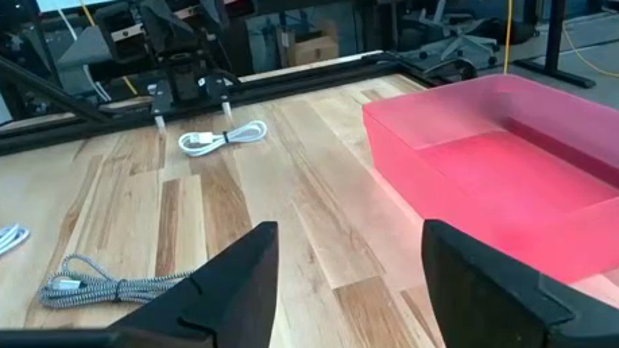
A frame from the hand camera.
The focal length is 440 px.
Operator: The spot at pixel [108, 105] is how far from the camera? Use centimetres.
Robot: 80.8 cm
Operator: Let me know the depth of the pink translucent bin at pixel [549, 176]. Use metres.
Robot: 0.427 m
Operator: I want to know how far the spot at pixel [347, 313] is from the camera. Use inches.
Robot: 12.1 in
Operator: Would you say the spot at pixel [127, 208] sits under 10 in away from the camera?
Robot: no
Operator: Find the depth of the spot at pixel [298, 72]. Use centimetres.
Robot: 80.7 cm
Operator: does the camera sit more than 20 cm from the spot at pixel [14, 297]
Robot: yes
